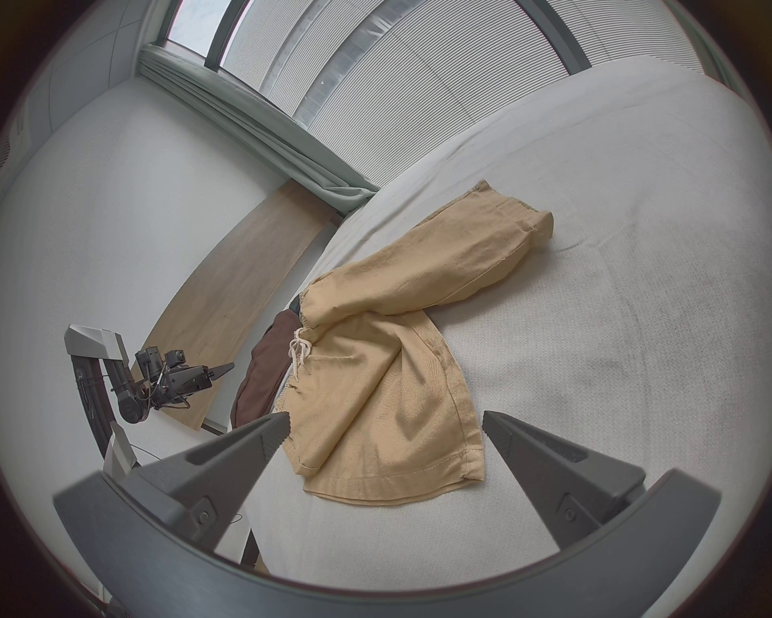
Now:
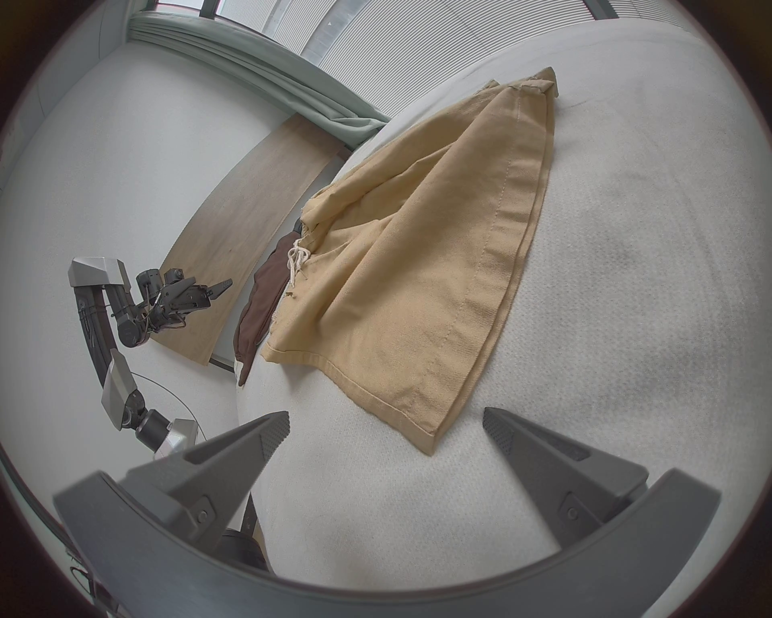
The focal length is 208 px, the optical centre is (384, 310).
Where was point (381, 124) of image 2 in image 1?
[371, 194]
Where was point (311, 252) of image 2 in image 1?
[312, 344]
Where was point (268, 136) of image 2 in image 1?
[264, 201]
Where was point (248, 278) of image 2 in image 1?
[242, 345]
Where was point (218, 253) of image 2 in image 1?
[213, 318]
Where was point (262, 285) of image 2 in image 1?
[261, 366]
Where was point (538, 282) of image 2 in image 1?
hidden
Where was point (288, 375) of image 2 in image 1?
[302, 476]
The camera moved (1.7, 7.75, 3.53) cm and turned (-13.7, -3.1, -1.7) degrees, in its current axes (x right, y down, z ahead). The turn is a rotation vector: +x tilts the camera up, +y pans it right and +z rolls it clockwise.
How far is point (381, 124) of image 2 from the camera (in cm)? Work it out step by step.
Same point in image 1: (371, 194)
Lens distortion: too large to triangulate
Estimated depth ≈ 91.7 cm
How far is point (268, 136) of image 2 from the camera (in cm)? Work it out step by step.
Same point in image 1: (264, 201)
Lens distortion: too large to triangulate
Estimated depth ≈ 86.9 cm
